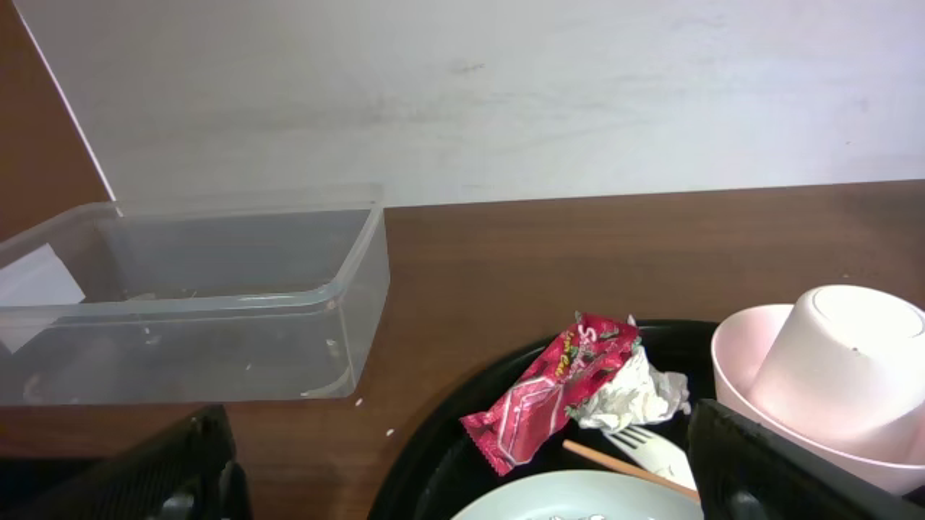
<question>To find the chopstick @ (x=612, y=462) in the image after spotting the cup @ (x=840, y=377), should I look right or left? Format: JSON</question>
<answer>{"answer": "left"}</answer>
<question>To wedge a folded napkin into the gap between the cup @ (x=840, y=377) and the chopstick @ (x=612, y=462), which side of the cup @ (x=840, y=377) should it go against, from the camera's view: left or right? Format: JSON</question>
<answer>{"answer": "left"}</answer>
